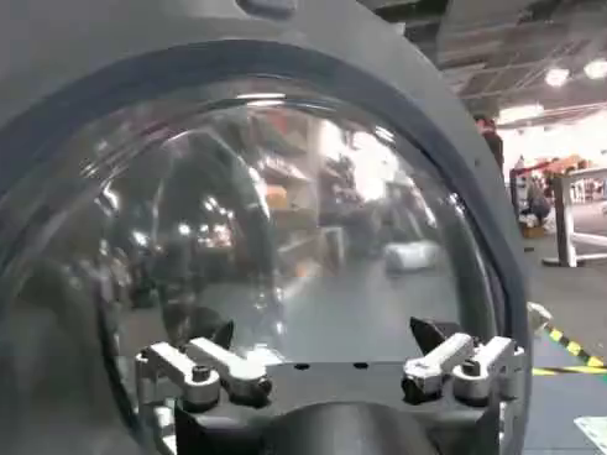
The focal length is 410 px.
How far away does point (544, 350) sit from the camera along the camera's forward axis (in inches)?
70.12

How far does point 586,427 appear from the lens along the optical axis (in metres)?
1.14

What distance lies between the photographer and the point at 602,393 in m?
1.31

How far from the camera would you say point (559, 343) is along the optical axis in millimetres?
1855

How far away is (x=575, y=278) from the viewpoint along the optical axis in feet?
10.58
